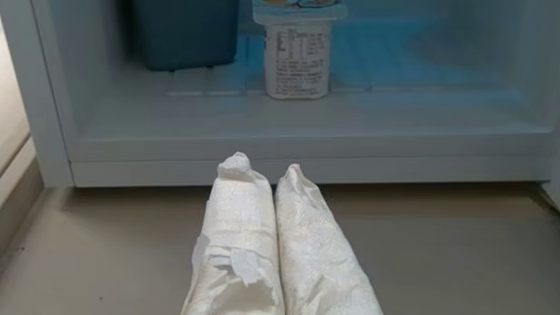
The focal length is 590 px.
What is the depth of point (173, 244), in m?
0.394
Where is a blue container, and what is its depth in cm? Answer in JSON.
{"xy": [184, 4], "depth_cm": 45.0}
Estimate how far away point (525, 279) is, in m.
0.351
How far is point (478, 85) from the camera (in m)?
0.433
